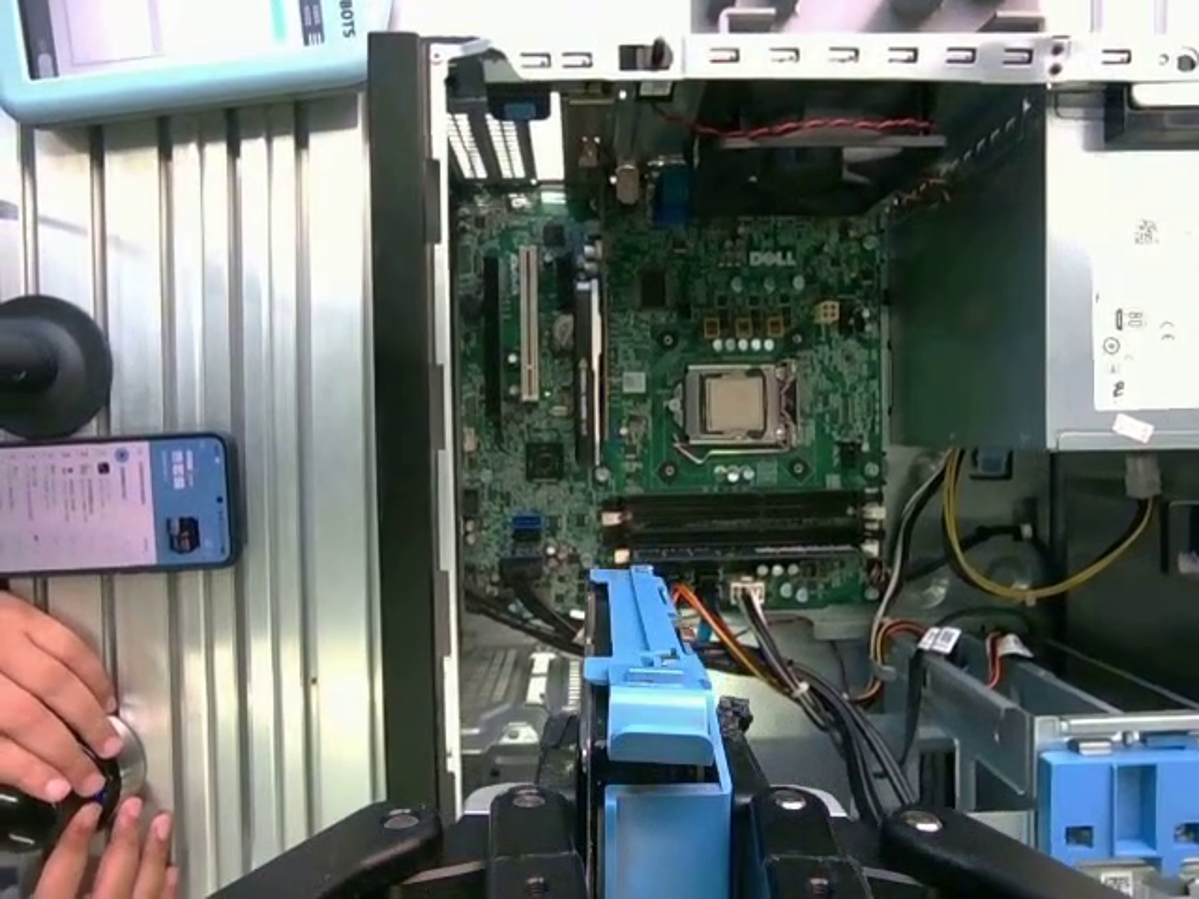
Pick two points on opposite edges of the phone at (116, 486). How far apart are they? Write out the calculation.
Physical span: about 7.7 cm
Edges: (114, 436), (120, 569)
Span in pixels = sqrt((120 - 114)^2 + (569 - 436)^2) = 133 px
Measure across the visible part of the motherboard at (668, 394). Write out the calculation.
Physical span: about 20.4 cm
Edges: (667, 576), (670, 211)
Span in pixels = sqrt((670 - 667)^2 + (576 - 211)^2) = 365 px
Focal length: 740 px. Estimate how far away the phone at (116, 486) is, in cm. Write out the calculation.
Distance from the camera = focal length * physical span / span in pixels = 740 * 7.7 / 133 = 42.8 cm
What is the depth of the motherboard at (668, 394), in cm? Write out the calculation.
Distance from the camera = focal length * physical span / span in pixels = 740 * 20.4 / 365 = 41.4 cm
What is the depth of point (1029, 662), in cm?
37.2
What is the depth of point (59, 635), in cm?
41.9
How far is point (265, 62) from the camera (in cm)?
39.5
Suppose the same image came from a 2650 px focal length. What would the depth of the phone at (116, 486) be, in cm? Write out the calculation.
Distance from the camera = focal length * physical span / span in pixels = 2650 * 7.7 / 133 = 153.4 cm
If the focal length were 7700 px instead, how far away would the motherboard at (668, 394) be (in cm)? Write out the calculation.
Distance from the camera = focal length * physical span / span in pixels = 7700 * 20.4 / 365 = 430.4 cm
